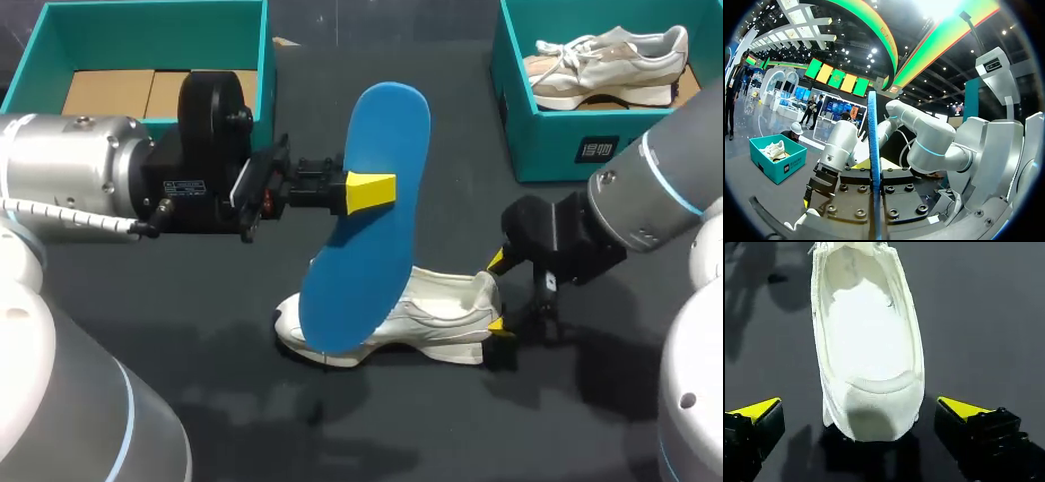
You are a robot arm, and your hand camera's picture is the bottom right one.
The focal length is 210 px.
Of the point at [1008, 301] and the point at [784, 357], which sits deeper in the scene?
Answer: The point at [1008, 301].
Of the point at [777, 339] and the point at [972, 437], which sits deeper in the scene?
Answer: The point at [777, 339].
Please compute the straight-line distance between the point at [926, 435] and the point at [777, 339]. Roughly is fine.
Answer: 20 cm.
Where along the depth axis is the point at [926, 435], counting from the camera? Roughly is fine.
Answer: 21 cm.
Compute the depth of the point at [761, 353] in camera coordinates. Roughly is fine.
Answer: 22 cm.
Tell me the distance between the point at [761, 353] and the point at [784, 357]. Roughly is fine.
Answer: 3 cm.
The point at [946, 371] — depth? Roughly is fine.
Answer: 23 cm.
